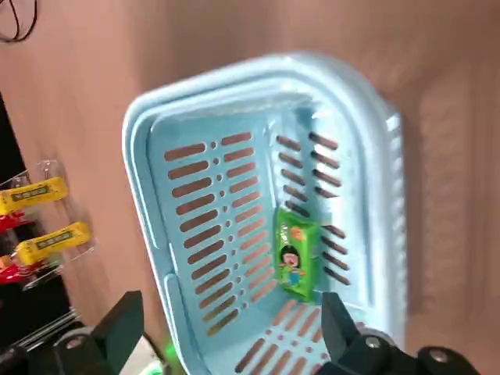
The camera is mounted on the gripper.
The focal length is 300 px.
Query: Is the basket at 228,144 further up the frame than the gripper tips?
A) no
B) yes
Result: B
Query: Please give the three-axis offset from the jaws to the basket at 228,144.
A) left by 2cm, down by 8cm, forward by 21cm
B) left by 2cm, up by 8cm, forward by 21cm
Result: B
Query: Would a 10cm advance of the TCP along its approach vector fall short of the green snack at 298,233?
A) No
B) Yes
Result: B
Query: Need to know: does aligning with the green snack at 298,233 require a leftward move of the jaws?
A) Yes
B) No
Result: B
